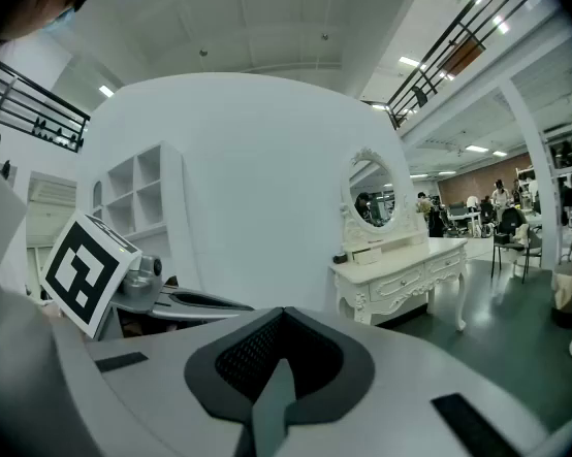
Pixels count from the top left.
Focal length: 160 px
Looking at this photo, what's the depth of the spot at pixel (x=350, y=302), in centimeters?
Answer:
Estimated at 82.0cm.
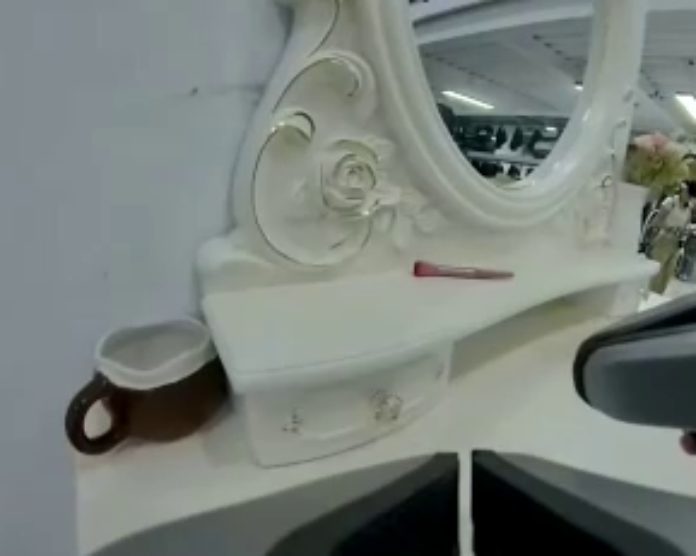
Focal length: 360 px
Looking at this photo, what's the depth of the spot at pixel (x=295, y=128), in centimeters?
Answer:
Estimated at 28.7cm.
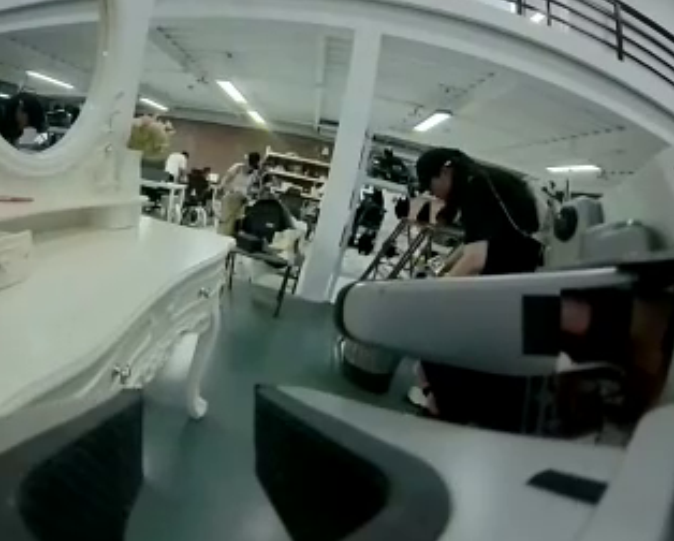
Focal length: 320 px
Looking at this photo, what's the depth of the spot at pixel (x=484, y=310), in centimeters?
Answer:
Estimated at 10.6cm.
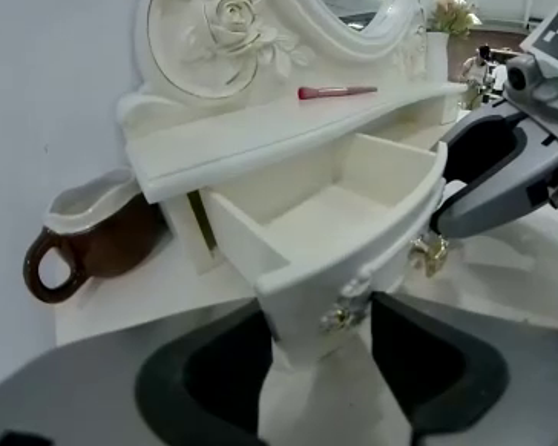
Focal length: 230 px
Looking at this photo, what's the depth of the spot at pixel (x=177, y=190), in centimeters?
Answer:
Estimated at 11.6cm.
